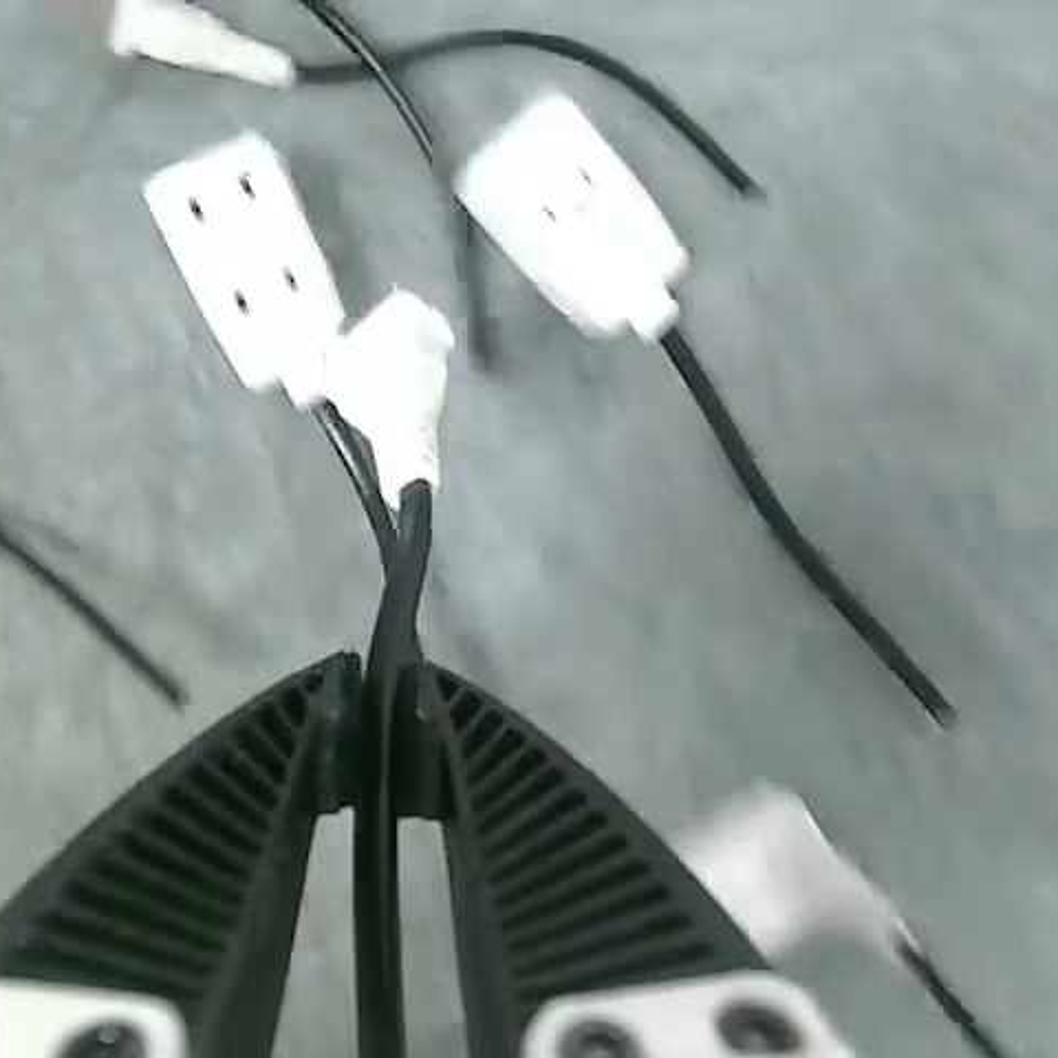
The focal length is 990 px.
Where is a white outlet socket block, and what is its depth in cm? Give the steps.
Position in the image: (552, 192)
Edges: (499, 130), (668, 328)
Span in the image = √((668 - 499)² + (328 - 130)²) = 260 px
Real span ≈ 6.1 cm
Distance = focal length · real span / span in the image = 990 · 6.1 / 260 = 23.2 cm
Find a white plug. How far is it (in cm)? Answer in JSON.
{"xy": [371, 358], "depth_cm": 19.3}
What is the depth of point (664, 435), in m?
0.257
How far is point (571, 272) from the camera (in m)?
0.230
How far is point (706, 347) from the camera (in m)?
0.257
